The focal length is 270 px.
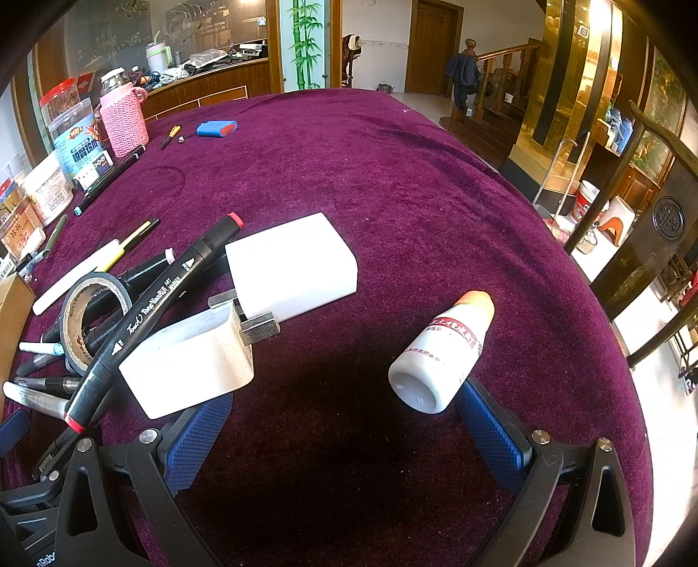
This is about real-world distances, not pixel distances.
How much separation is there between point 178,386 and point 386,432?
0.276 feet

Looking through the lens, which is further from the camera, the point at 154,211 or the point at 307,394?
the point at 154,211

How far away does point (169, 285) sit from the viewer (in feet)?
0.36

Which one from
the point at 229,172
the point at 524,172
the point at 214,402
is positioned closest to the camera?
the point at 214,402

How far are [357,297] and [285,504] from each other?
106mm

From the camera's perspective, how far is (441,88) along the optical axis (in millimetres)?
3393

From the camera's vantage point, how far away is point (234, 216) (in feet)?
0.46

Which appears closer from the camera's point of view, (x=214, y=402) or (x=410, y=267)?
(x=214, y=402)

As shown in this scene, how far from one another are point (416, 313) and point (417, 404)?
0.05m

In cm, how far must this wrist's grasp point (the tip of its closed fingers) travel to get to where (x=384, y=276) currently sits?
5.8

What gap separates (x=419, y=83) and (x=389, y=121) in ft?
15.50

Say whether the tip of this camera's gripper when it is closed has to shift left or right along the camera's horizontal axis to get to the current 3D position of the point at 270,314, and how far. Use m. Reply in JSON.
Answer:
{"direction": "left", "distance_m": 0.033}

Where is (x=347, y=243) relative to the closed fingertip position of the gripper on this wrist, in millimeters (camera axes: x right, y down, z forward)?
(0, -72, 36)

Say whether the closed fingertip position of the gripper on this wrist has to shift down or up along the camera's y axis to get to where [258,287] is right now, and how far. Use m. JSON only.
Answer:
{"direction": "up", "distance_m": 0.042}

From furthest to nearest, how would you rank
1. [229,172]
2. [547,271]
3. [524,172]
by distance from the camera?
[524,172]
[229,172]
[547,271]

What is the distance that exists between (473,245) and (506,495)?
6.05 inches

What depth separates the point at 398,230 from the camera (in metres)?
0.17

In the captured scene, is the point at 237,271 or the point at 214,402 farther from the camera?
the point at 237,271

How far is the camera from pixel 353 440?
99 millimetres

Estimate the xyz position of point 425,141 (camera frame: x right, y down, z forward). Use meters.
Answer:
(0.095, -0.187, 0.263)

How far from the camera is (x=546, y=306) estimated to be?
13.5 cm

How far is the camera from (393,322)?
132 mm

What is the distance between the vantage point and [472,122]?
2.12 metres

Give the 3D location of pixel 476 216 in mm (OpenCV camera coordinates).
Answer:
(105, -66, 187)

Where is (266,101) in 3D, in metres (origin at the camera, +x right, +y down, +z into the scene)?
(-0.155, -0.397, 0.410)

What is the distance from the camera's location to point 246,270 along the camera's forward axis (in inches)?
4.56

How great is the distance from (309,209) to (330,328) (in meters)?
0.10
